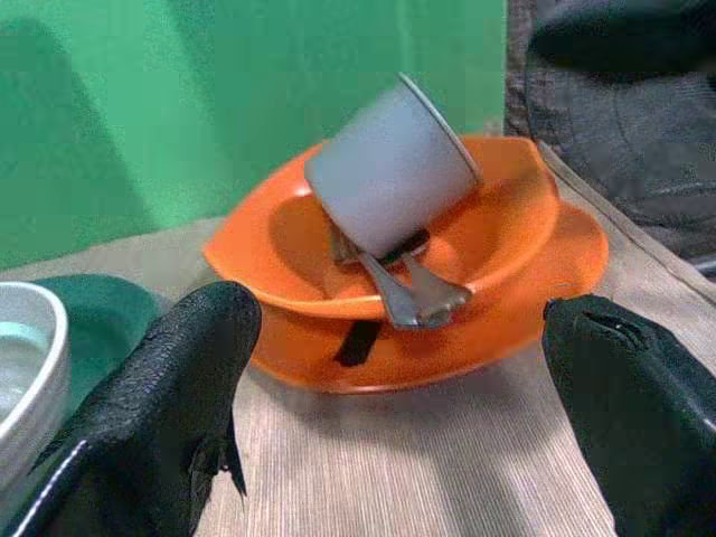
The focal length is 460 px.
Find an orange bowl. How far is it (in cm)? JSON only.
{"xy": [272, 246], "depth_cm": 26.7}
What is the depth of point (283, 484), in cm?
19.0
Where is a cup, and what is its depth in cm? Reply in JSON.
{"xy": [396, 168], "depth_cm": 24.0}
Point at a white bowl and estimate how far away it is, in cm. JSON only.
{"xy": [30, 308], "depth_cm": 21.7}
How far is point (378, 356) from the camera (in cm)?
22.0
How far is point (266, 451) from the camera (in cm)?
20.3
